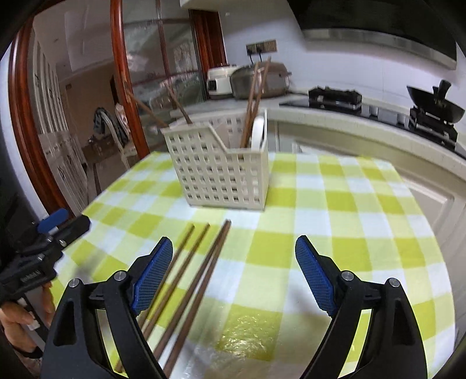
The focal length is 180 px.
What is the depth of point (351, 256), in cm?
19.1
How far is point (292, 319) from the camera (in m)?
0.146
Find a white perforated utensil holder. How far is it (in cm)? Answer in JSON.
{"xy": [217, 174], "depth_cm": 26.8}
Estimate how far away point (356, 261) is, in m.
0.183
